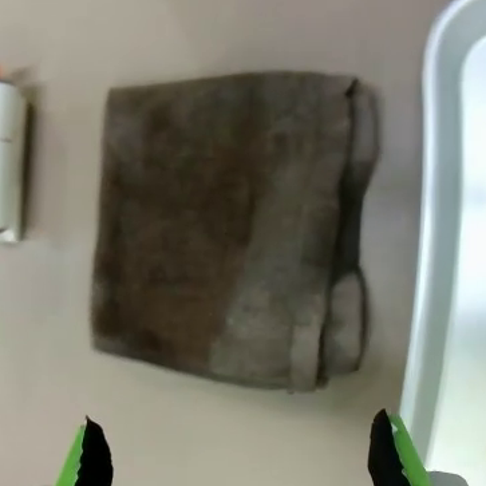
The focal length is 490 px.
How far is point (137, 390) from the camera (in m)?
0.31
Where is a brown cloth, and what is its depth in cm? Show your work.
Position in the image: (236, 177)
Endpoints: (224, 379), (243, 76)
Size in the image = √((243 − 224)² + (379 − 76)²) = 304 px
Real size ≈ 16.3 cm
Depth = focal length × real size / size in the image = 490 × 16.3 / 304 = 26.3 cm
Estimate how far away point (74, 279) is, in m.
0.33
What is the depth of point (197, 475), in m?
0.30
